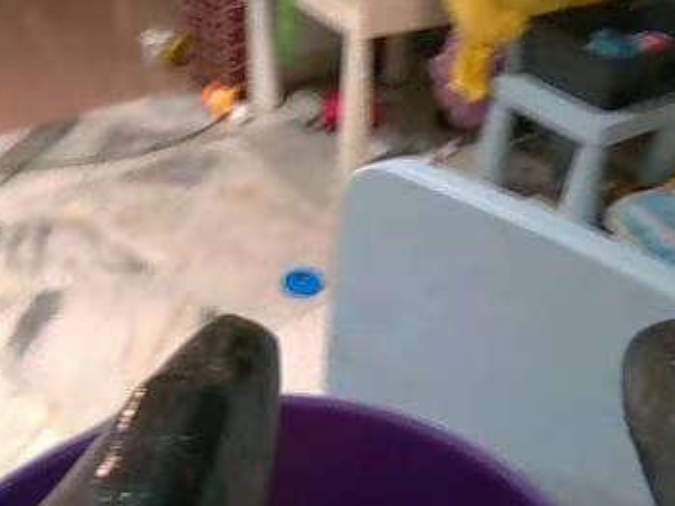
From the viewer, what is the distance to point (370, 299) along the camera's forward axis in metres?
0.48

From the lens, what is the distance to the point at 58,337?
50.26 inches

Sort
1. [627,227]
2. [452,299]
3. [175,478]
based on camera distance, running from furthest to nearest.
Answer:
1. [627,227]
2. [452,299]
3. [175,478]

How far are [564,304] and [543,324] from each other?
0.02 m

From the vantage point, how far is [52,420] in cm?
113.0

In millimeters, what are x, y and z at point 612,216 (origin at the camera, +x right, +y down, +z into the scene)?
(346, -46, 975)

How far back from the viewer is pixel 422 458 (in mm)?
338

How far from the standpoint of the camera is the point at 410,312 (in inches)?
18.16

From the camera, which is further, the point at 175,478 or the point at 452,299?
the point at 452,299

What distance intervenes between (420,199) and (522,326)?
3.53 inches

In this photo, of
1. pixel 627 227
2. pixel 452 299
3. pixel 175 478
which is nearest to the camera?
pixel 175 478

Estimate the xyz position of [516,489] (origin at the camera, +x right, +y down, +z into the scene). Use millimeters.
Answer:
(72, 95, 308)

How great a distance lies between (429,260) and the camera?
1.450 feet

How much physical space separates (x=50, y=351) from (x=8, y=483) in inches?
39.43

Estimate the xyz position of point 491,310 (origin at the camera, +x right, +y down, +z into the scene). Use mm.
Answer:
(83, 31, 422)

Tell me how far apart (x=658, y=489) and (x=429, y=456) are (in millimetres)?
255

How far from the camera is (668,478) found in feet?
0.28

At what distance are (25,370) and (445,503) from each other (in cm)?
101.6

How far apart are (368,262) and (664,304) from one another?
0.18 m

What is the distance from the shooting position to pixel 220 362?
8.1 centimetres

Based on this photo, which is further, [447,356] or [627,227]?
[627,227]

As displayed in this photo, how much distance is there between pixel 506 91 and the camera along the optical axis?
148.9 centimetres

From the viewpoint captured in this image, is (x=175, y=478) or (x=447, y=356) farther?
(x=447, y=356)
